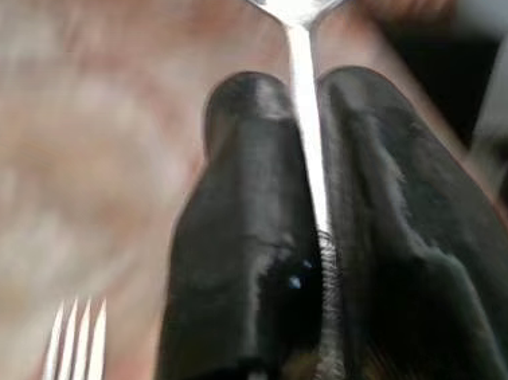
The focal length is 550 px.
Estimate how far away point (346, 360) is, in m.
0.068
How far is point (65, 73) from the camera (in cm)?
50.7
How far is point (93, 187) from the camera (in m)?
0.351
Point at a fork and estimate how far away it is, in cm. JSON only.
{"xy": [71, 377], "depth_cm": 23.5}
